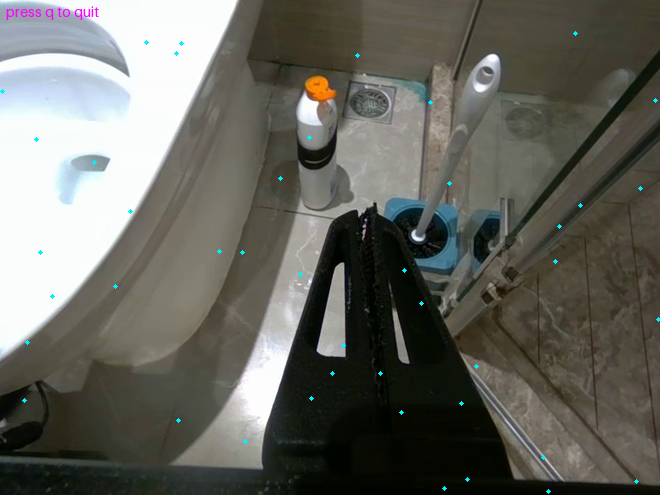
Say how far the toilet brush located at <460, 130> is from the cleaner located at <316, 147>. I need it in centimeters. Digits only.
27.7
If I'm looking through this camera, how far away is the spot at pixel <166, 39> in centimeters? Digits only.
41.6
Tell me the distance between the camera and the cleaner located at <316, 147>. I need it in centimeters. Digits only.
63.6
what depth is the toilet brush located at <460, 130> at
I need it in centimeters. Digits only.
39.9
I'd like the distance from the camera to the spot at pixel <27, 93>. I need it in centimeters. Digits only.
50.7
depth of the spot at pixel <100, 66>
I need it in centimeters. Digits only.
48.4
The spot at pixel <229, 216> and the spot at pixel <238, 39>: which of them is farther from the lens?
spot at pixel <229, 216>
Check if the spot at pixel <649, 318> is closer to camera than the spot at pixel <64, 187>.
no
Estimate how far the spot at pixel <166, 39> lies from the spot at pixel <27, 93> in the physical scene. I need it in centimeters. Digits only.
22.2
